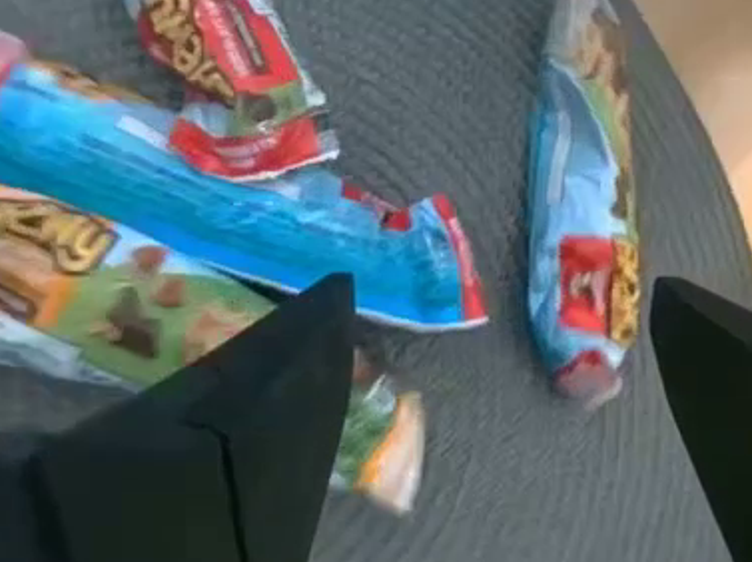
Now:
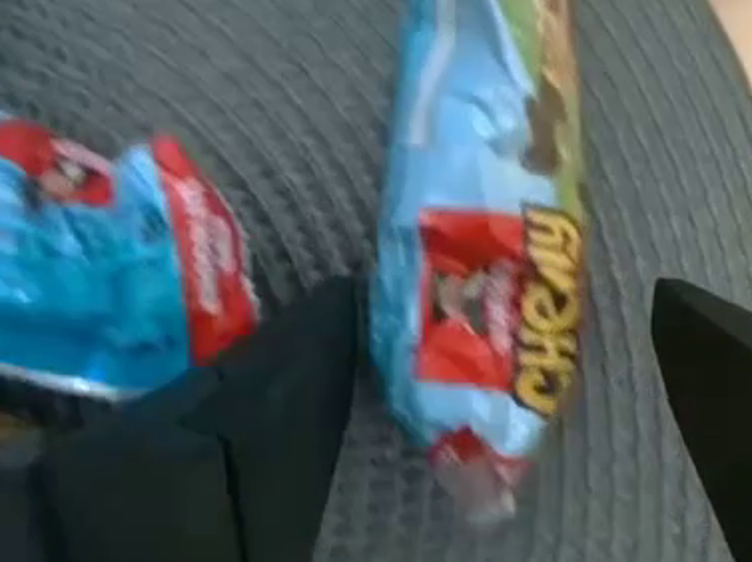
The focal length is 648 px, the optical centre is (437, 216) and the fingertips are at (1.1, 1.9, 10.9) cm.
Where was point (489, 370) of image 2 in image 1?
[597, 324]
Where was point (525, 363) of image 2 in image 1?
[615, 320]
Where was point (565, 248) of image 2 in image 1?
[633, 258]
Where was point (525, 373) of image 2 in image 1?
[616, 326]
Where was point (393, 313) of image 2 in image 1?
[546, 293]
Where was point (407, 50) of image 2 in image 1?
[538, 143]
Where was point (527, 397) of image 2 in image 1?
[617, 338]
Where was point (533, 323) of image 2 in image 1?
[619, 299]
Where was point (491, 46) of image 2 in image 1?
[597, 149]
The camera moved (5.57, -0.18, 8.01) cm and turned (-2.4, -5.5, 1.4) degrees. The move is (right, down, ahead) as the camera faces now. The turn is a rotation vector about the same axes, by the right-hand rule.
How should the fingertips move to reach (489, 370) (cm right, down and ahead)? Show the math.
In image 1: (597, 324)
Lens distortion: small
Corrected for the turn = (597, 324) rotated by (2.4, 5.5, -1.4) degrees = (666, 294)
Parallax in x = 666 − 489 = 177 px
Pixels from centre = 666 − 437 = 229 px
Depth = (focal length × move right − pixels from centre × move ahead) / parallax = (648 × 5.57 − 229 × 8.01) / 177 = (3609.36 − 1834.29) / 177 = 1775.07 / 177 = 10.0 cm
Right of the camera = (x − centre x) × depth / focal length = (489 − 437) × 10.0 / 648 = 0.8 cm
Down from the camera = (y − centre y) × depth / focal length = (370 − 216) × 10.0 / 648 = 2.4 cm
Offset = (right, down, depth) − fingertips = (0.8, 2.4, 10.0) − (1.1, 1.9, 10.9) = (-0.3, 0.5, -0.9) cm
Between the fingers? yes
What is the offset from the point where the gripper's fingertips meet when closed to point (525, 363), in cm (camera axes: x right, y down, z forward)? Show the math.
In image 1: (615, 320)
Lens distortion: small
Corrected for the turn = (615, 320) rotated by (2.4, 5.5, -1.4) degrees = (685, 290)
Parallax in x = 685 − 525 = 160 px
Pixels from centre = 685 − 437 = 248 px
Depth = (focal length × move right − pixels from centre × move ahead) / parallax = (648 × 5.57 − 248 × 8.01) / 160 = (3609.36 − 1986.48) / 160 = 1622.88 / 160 = 10.1 cm
Right of the camera = (x − centre x) × depth / focal length = (525 − 437) × 10.1 / 648 = 1.4 cm
Down from the camera = (y − centre y) × depth / focal length = (363 − 216) × 10.1 / 648 = 2.3 cm
Offset = (right, down, depth) − fingertips = (1.4, 2.3, 10.1) − (1.1, 1.9, 10.9) = (0.3, 0.4, -0.8) cm
Between the fingers? yes
